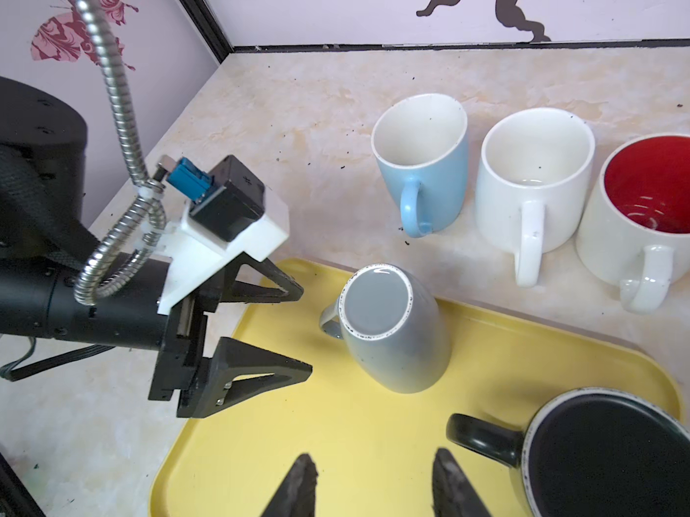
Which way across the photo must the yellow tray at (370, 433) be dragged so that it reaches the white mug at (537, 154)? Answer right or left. right
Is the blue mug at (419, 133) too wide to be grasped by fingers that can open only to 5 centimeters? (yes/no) Yes
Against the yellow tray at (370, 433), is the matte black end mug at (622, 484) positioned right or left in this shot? right
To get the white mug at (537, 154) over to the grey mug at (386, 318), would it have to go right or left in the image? left
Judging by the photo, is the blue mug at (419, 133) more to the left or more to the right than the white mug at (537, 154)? left
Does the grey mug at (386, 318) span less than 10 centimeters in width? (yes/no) Yes
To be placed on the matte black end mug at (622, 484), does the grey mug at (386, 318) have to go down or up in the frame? down
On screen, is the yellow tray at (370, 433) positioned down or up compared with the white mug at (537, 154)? down
